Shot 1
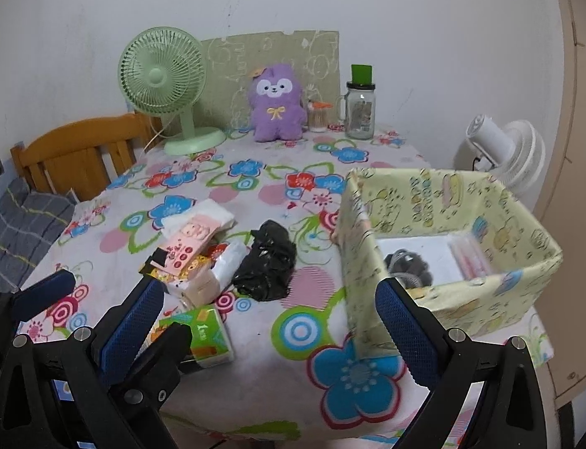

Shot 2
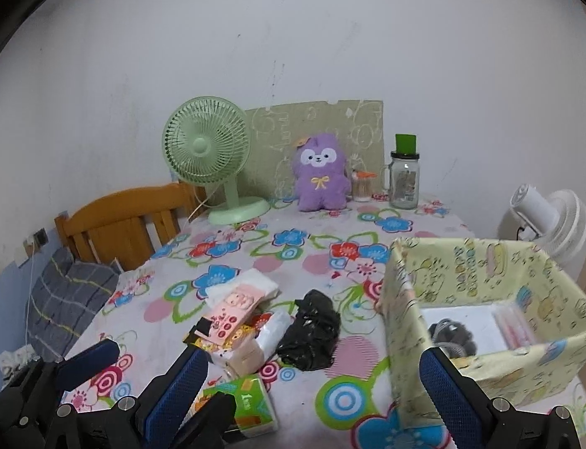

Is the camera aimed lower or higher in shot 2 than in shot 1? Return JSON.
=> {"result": "higher"}
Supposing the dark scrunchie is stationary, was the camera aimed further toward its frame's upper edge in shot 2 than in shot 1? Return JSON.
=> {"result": "yes"}
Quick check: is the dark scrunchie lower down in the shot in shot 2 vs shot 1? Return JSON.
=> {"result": "yes"}
